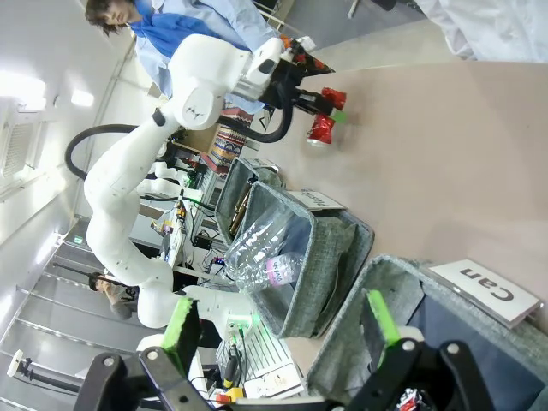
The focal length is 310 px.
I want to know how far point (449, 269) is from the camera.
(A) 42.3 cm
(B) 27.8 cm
B
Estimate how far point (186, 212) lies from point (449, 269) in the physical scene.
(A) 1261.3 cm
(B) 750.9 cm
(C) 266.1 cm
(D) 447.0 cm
C
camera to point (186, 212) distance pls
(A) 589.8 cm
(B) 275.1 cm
B
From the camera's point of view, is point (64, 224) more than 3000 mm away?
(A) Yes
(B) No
A
